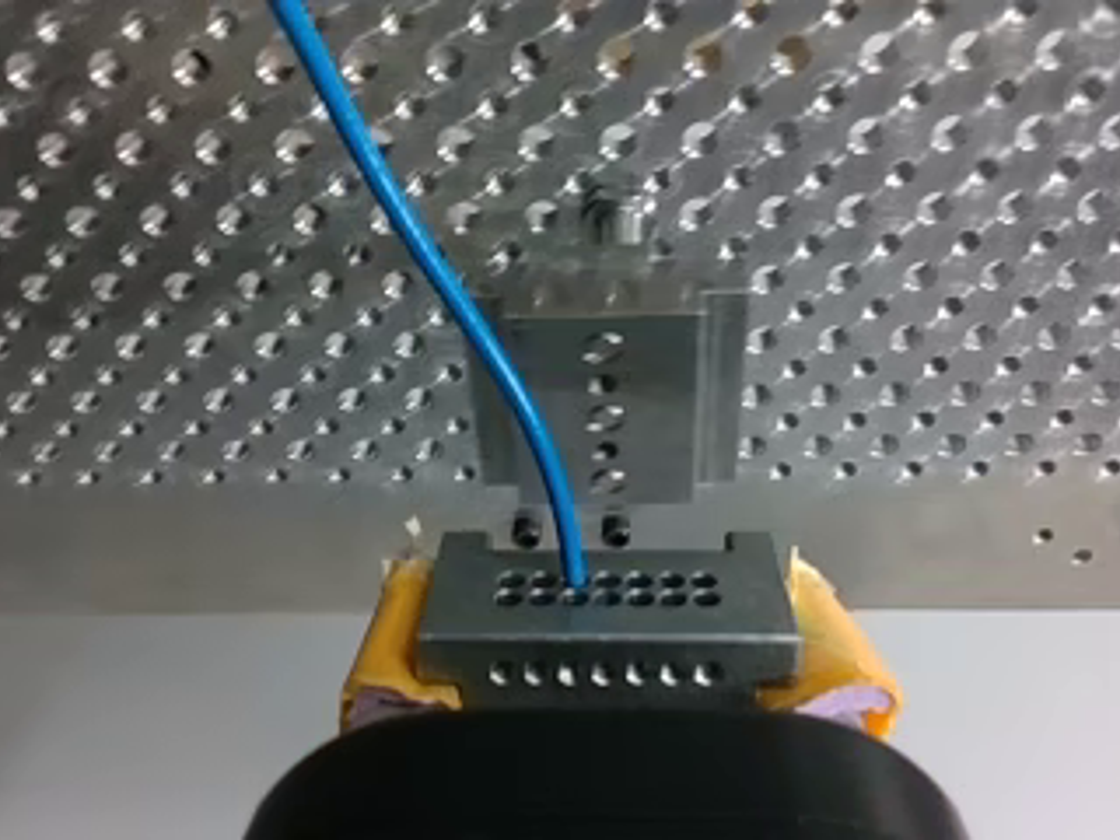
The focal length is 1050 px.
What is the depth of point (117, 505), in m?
0.349
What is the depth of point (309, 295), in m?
0.293
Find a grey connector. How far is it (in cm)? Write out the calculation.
Pixel: (610, 614)
Edges: (418, 619), (796, 619)
Size in the image = 796 - 418 = 378 px
Real size ≈ 4.1 cm
Depth = focal length * real size / size in the image = 1050 * 4.1 / 378 = 11.4 cm
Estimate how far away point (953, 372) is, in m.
0.306
